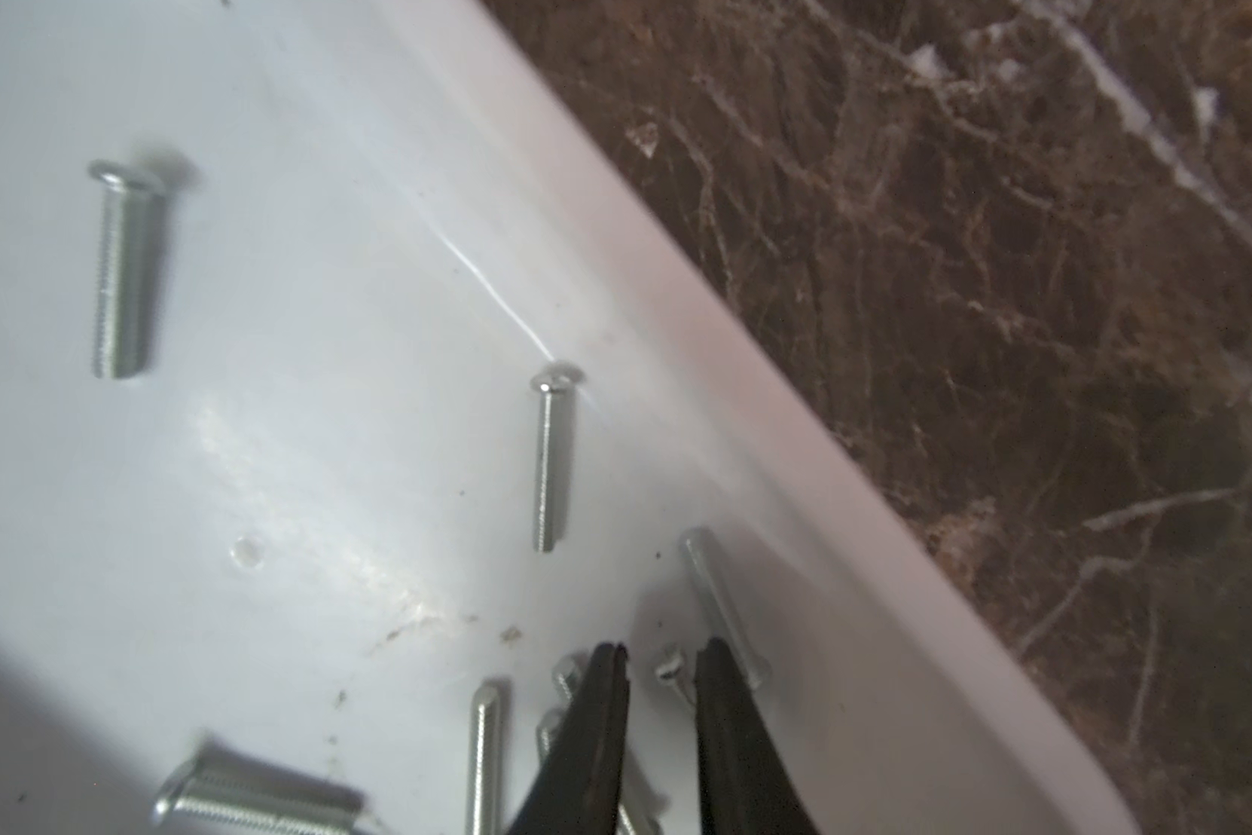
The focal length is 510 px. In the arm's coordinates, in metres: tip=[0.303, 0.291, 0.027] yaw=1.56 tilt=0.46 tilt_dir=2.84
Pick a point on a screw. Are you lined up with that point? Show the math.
Screw: at (129, 186)
Where the gripper would land: (649, 639)
Gap right in the picture ~ -0.090 m
Gap up in the picture ~ 0.081 m
Picture right, in the arm's axes = (cos(yaw), sin(yaw)) = (cos(1.56), sin(1.56)) = (0.011, 1.000)
Picture up, in the arm's axes = (-sin(yaw), cos(yaw)) = (-1.000, 0.011)
Move = gap right * picture right + gap up * picture up = -0.090 * (0.011, 1.000) + 0.081 * (-1.000, 0.011) = (-0.082, -0.089) m
New position = tip + move = (0.303, 0.291) + (-0.082, -0.089) = (0.221, 0.202) m
Distance to move = sqrt((-0.082)**2 + (-0.089)**2) = 0.121 m
Lined up (within 0.02 m)? 0.121 >= 0.02, so no
